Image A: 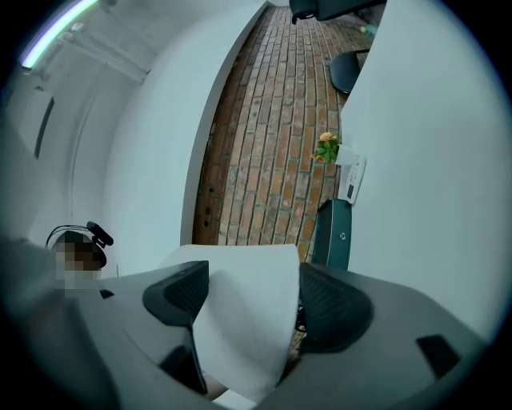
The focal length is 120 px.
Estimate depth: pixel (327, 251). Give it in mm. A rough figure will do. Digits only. 322
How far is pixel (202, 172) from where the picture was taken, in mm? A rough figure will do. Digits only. 670
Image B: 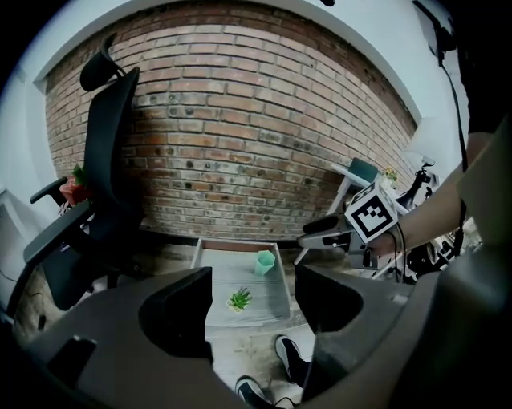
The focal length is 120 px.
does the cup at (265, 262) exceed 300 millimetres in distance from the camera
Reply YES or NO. YES
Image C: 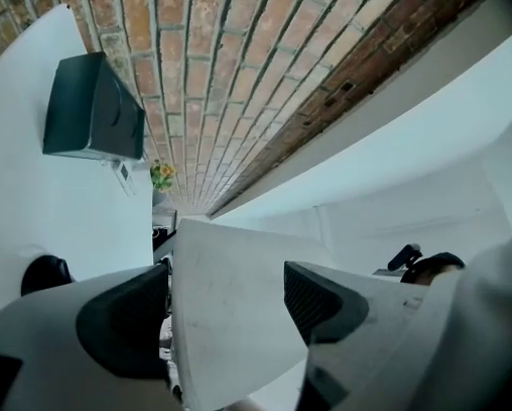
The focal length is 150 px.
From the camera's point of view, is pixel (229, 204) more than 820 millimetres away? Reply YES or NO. YES
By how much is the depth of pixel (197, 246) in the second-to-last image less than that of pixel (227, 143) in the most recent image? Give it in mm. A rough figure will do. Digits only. 184
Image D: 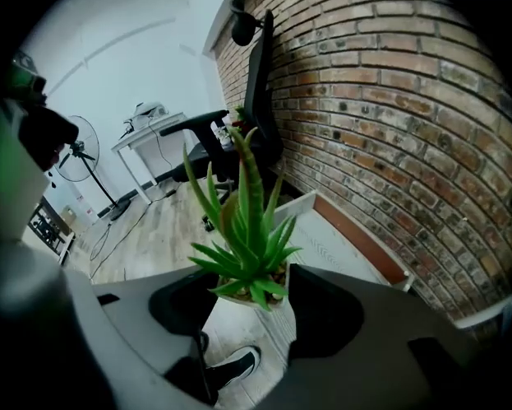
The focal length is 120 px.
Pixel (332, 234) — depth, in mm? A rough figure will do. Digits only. 304
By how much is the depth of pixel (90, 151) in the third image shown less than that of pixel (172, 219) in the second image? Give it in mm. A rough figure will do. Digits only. 550
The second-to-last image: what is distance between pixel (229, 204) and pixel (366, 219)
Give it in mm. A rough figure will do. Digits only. 1495
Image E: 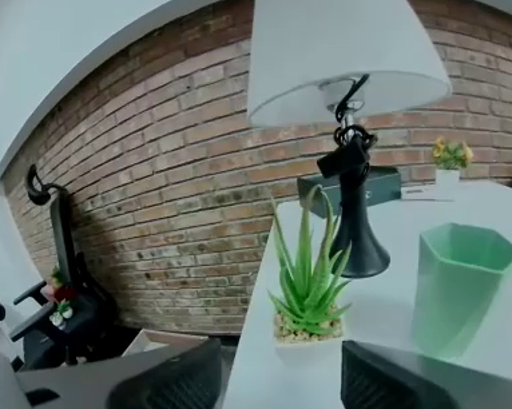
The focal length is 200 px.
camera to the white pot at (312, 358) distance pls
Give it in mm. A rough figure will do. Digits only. 138
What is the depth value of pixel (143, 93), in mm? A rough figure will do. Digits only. 714
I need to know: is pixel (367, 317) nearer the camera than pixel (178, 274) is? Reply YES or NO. YES
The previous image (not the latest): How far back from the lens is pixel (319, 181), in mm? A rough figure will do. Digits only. 641
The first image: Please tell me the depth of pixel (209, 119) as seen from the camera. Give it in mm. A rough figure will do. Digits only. 573
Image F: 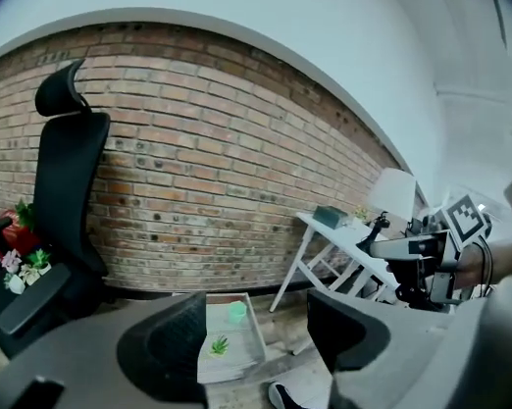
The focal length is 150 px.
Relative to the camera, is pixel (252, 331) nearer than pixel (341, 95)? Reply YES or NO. YES
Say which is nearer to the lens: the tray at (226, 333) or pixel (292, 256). tray at (226, 333)
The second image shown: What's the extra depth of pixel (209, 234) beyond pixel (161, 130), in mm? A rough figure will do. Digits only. 387
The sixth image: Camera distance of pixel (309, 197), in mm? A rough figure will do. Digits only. 899
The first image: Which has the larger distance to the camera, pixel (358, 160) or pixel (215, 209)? pixel (215, 209)
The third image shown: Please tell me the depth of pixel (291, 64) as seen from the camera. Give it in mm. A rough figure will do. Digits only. 283
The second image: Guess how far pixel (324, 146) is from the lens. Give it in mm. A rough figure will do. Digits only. 576
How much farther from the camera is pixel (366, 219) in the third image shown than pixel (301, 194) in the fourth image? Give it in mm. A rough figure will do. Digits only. 616
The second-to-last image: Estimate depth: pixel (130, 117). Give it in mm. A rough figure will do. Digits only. 750
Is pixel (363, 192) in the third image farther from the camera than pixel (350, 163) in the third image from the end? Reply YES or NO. YES
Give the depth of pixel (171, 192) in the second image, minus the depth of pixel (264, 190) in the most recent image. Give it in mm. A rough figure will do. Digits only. -175
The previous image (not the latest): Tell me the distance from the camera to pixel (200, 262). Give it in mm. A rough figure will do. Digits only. 855
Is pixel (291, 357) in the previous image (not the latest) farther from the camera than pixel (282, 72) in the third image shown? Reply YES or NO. NO
